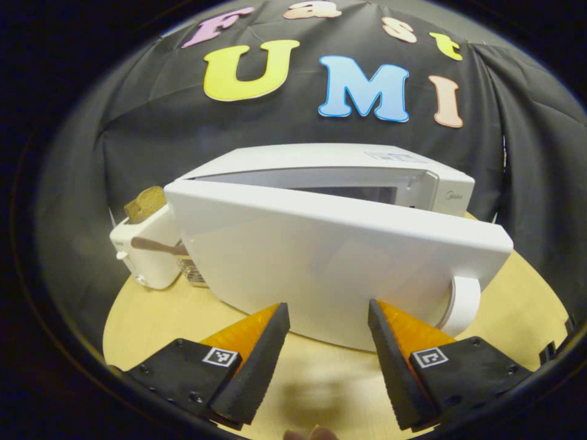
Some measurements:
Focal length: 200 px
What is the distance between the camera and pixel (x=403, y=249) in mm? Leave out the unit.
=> 105
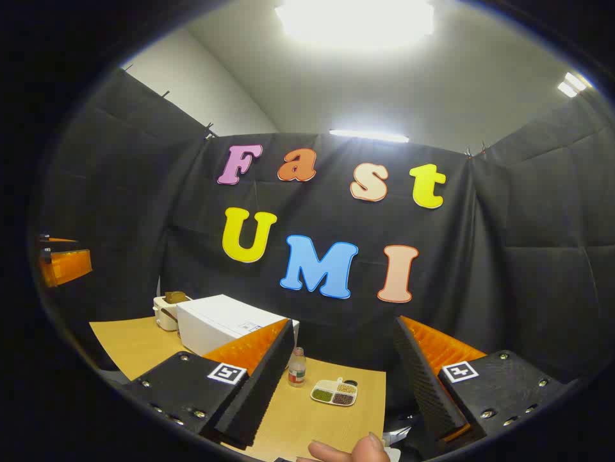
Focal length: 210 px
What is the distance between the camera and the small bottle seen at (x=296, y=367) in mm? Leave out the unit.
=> 529
